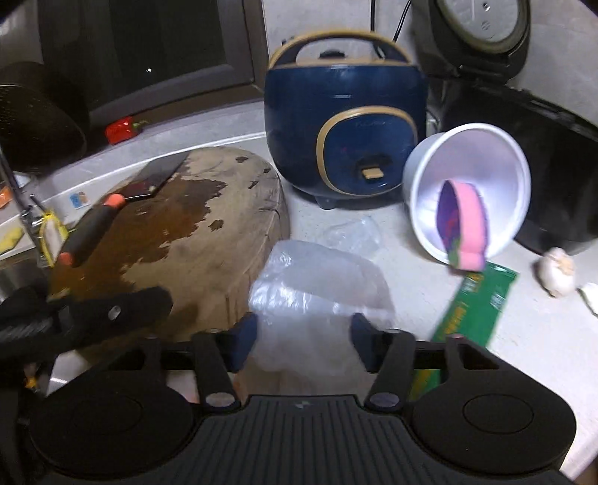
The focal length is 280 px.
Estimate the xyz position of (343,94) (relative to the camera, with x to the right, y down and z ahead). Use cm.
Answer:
(4.2, -16.3, 25.0)

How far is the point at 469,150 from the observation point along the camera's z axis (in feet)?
0.80

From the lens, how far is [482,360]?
0.230ft

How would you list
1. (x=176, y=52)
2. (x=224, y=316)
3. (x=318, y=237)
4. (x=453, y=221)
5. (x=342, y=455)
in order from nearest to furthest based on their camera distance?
(x=342, y=455)
(x=224, y=316)
(x=453, y=221)
(x=318, y=237)
(x=176, y=52)

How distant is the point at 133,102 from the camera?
44.6 centimetres

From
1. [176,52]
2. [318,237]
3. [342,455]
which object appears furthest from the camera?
[176,52]

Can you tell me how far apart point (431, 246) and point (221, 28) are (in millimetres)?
552

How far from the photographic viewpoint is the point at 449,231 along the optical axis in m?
0.26

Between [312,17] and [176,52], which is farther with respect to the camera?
[176,52]

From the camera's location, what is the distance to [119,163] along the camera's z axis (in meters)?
0.46

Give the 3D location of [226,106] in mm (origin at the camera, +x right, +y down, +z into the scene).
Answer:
(-149, -286, 477)

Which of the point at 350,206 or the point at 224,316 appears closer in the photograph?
the point at 224,316

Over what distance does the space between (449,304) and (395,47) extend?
32.2cm

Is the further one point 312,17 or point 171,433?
point 312,17

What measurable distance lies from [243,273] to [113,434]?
0.592 ft

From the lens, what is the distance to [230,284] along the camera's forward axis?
0.684ft

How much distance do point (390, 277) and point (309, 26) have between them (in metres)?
0.43

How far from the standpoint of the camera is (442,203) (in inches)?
10.63

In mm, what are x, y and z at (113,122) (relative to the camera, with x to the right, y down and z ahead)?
(-408, -279, 444)

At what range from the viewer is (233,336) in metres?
0.10

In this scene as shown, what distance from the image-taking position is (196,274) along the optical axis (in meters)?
0.22

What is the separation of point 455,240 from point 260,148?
0.34 meters

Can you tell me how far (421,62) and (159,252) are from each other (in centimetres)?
53.7
